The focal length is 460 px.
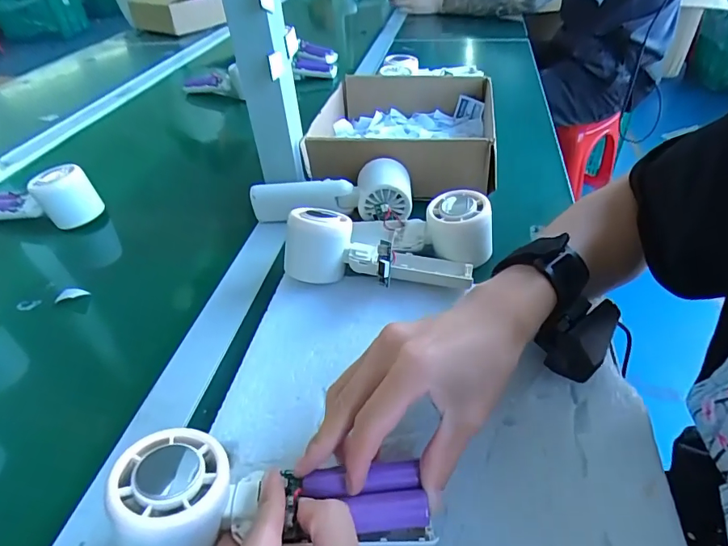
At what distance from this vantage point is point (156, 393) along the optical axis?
347 millimetres

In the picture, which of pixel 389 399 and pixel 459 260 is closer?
pixel 389 399

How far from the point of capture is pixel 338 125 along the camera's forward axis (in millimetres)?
607

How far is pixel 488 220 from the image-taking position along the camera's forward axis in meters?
0.392

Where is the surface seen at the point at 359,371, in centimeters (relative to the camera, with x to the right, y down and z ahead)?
(-0.2, 5.5, 25.4)

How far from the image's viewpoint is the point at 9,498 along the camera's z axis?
801mm

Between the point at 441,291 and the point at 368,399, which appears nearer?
the point at 368,399

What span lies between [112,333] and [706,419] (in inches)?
36.49

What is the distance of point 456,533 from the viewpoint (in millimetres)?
253

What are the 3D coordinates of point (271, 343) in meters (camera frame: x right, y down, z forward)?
(-0.072, 0.055, 0.360)

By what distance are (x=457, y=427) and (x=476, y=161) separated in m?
0.321

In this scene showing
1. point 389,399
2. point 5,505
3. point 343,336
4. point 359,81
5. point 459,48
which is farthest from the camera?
point 459,48

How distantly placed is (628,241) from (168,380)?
0.369m

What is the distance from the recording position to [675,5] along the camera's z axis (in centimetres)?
115.7

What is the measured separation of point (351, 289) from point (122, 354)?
70.4 cm

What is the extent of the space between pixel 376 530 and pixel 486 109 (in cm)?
53.1

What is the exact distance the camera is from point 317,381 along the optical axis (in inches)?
13.08

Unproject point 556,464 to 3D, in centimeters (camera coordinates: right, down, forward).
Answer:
(11.6, 11.5, 27.4)

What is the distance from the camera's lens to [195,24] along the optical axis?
47.09 inches

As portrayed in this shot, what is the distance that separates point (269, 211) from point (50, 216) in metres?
0.252

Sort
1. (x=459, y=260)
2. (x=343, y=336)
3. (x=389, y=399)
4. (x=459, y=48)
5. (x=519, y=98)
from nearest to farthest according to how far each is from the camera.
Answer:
(x=389, y=399) < (x=343, y=336) < (x=459, y=260) < (x=459, y=48) < (x=519, y=98)

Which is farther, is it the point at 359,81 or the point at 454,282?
the point at 359,81

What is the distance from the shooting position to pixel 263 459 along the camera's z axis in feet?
0.947
